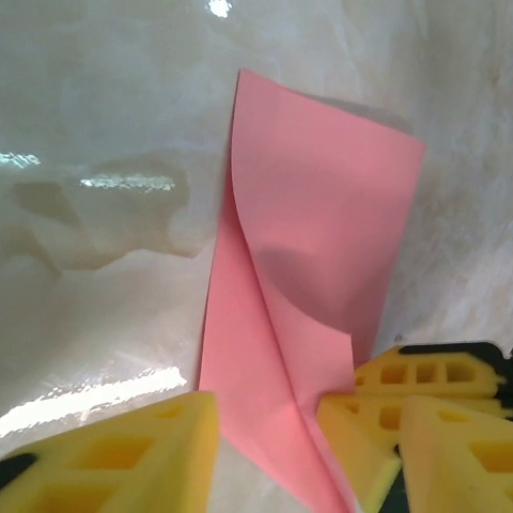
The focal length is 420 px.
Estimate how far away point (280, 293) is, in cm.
14.7
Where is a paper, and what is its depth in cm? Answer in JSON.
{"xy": [321, 181], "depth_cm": 15.0}
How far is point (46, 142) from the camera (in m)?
0.087
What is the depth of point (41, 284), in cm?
9.2
